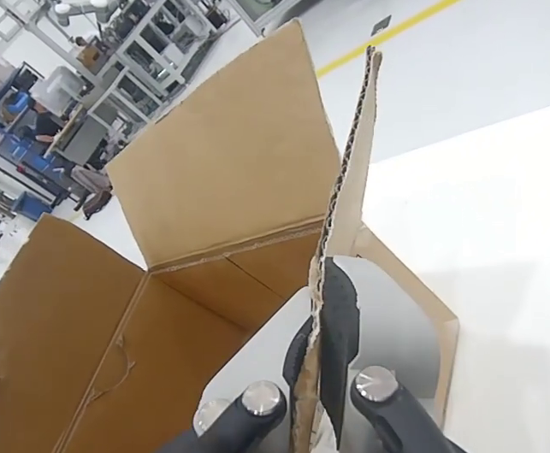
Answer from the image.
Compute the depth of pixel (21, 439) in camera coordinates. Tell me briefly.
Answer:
The z-distance from the camera to pixel (21, 439) is 35.0 centimeters.
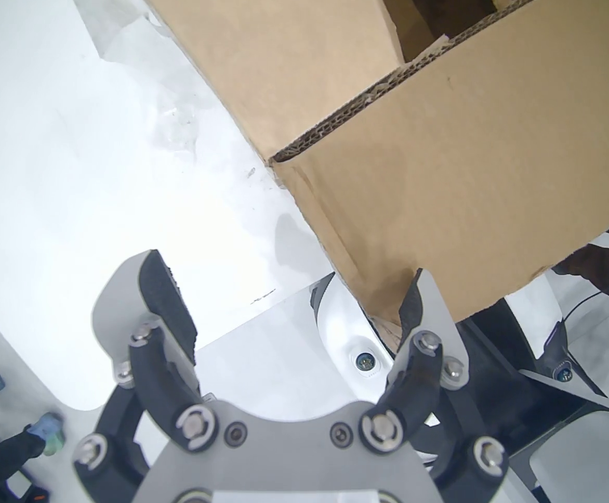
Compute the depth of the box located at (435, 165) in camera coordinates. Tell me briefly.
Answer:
The z-distance from the camera to the box located at (435, 165) is 12.3 centimeters.
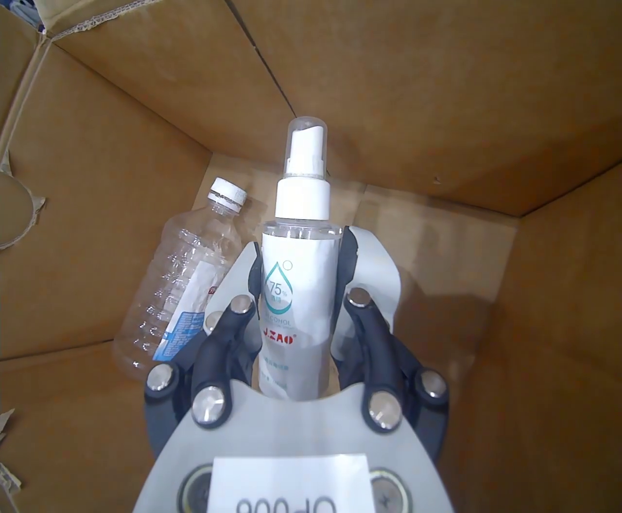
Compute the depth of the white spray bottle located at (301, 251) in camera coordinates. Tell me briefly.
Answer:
The z-distance from the camera to the white spray bottle located at (301, 251) is 10.1 centimeters.
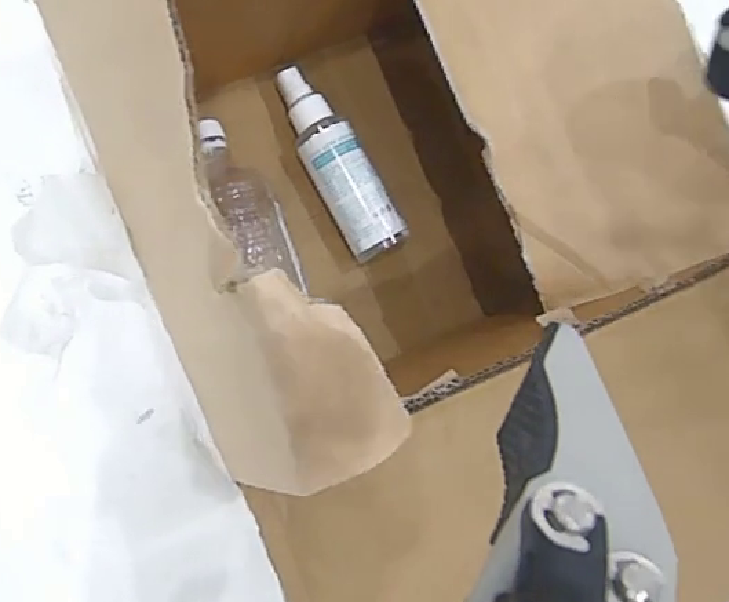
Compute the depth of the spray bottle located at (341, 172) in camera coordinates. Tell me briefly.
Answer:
The z-distance from the camera to the spray bottle located at (341, 172) is 43.5 centimeters.
